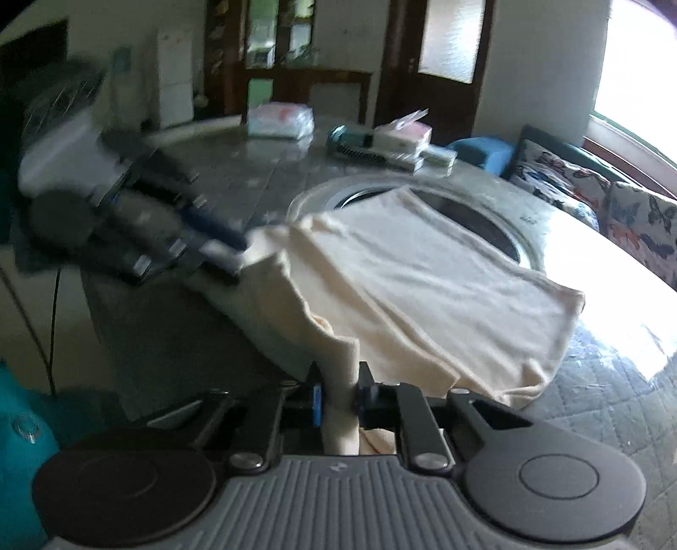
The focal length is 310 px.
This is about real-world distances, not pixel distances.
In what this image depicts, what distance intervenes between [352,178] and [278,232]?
21.3cm

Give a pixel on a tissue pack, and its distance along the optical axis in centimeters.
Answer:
(279,117), 57.6 centimeters

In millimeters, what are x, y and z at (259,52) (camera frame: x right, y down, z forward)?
(-1124, -3385, 3359)

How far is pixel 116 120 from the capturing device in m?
2.95

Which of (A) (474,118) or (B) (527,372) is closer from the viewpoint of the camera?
(B) (527,372)

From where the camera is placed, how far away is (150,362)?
0.19 metres

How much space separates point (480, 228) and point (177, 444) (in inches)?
16.33

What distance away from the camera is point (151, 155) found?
0.19 metres

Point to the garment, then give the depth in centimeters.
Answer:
(422,274), 28.7 centimeters

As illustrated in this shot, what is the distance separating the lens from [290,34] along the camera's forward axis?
2569 mm

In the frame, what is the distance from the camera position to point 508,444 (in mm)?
57

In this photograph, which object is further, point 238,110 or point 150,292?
point 238,110

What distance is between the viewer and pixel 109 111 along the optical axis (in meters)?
2.83

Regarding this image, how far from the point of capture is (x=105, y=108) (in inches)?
108.85

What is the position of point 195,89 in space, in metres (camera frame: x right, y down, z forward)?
(-2.090, -2.952, 3.509)

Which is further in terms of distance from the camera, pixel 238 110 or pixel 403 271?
pixel 238 110

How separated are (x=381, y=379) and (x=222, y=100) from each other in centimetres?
459.4

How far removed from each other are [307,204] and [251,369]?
0.785 feet

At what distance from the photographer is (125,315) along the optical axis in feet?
0.70
